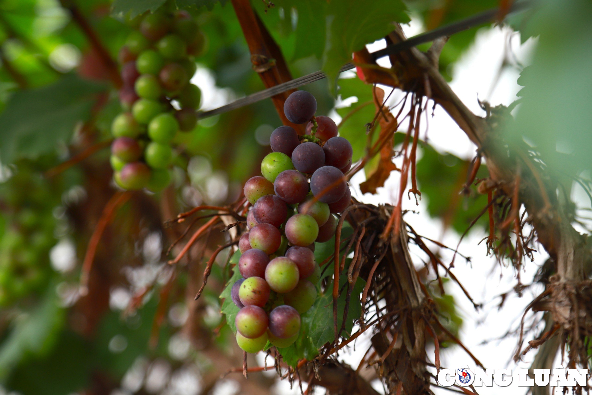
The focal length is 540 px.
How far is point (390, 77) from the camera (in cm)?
33.2
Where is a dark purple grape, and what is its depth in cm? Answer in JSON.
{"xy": [328, 184], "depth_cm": 27.9}
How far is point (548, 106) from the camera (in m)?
0.214
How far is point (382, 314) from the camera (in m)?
0.338
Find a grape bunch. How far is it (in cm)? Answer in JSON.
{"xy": [289, 226], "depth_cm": 28.2}
